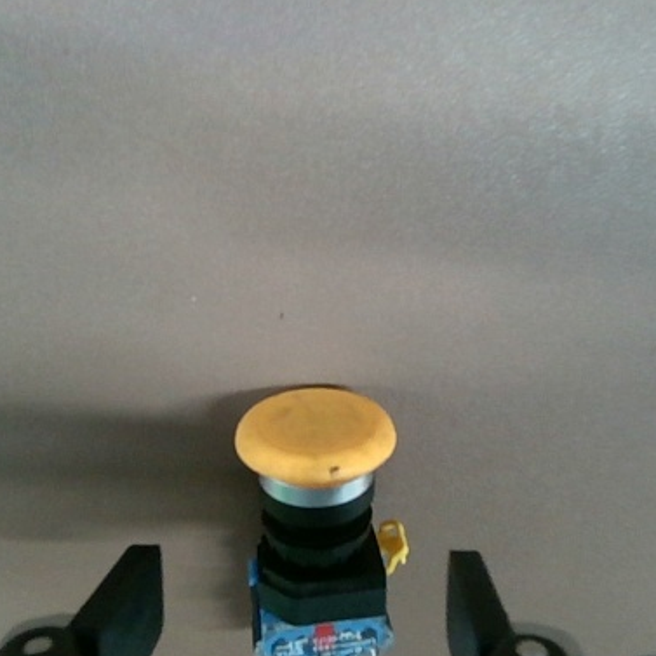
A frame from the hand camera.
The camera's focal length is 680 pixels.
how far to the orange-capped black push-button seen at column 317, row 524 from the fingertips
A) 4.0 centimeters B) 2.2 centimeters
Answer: B) 2.2 centimeters
